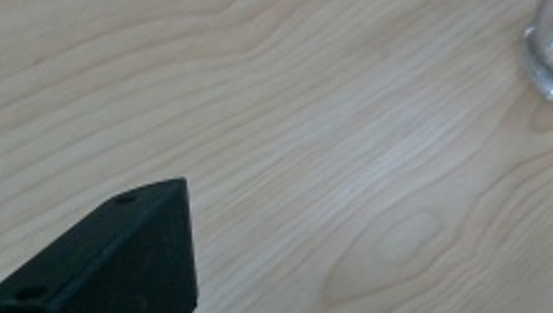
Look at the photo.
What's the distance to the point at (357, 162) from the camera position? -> 17.8 cm
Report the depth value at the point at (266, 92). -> 19.8 cm
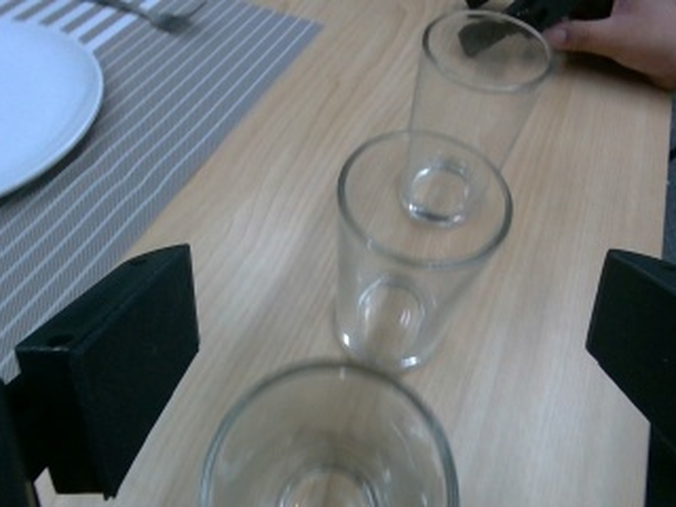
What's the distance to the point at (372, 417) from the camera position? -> 13.9 cm
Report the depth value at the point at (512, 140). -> 24.0 cm
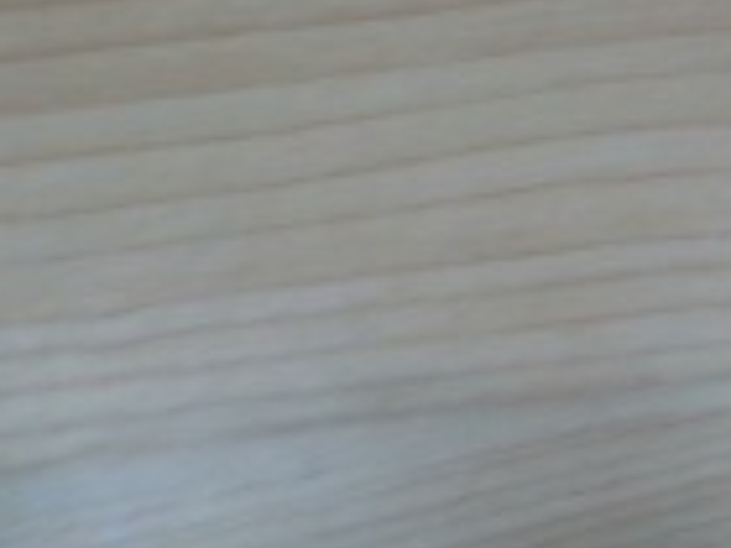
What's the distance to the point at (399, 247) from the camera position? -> 14.8 cm
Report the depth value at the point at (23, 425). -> 13.2 cm
